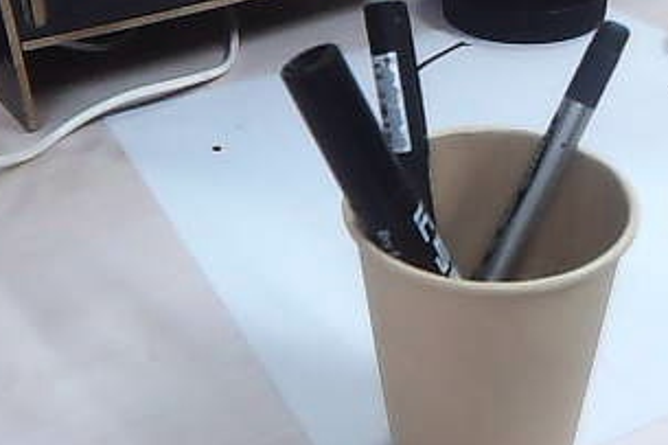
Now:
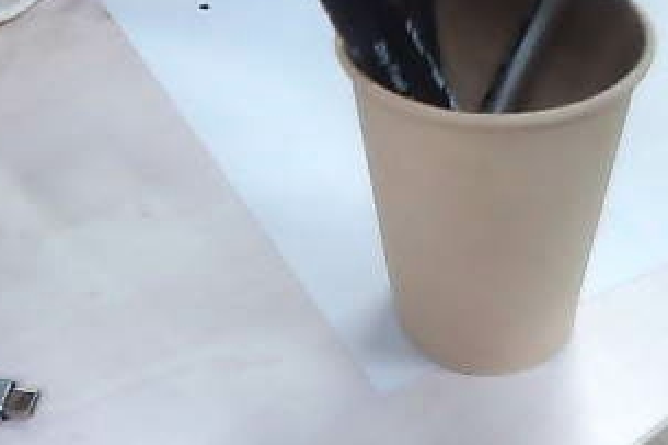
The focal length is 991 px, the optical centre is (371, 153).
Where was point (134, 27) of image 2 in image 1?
[149, 168]
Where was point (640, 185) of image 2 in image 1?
[634, 336]
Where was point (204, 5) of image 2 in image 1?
[217, 146]
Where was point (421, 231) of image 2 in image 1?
[422, 390]
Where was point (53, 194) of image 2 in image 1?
[67, 336]
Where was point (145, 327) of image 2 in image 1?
out of view
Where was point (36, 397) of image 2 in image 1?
out of view
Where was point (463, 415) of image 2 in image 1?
out of view
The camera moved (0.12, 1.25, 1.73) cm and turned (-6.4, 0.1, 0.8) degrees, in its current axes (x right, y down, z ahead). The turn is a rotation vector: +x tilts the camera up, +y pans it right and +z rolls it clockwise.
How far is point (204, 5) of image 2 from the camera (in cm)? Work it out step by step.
Match in image 1: (217, 146)
Lens distortion: small
With the camera's turn undone = (217, 146) rotated by (6.4, -0.1, -0.8) degrees = (213, 37)
Parallax in y = 37 − 5 = 32 px
Pixels from centre = 37 − 153 = -116 px
Depth = (focal length × move down − pixels from centre × move ahead) ÷ parallax = (991 × 1.25 − (-116) × 1.73) ÷ 32 = (1238.75 − (-200.68)) ÷ 32 = 1439.43 ÷ 32 = 45.0 cm
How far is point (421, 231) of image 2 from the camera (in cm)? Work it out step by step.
Match in image 1: (422, 390)
Lens distortion: small
With the camera's turn undone = (422, 390) rotated by (6.4, -0.1, -0.8) degrees = (422, 275)
Parallax in y = 275 − 231 = 44 px
Pixels from centre = 275 − 153 = 122 px
Depth = (focal length × move down − pixels from centre × move ahead) ÷ parallax = (991 × 1.25 − 122 × 1.73) ÷ 44 = (1238.75 − 211.06) ÷ 44 = 1027.69 ÷ 44 = 23.4 cm
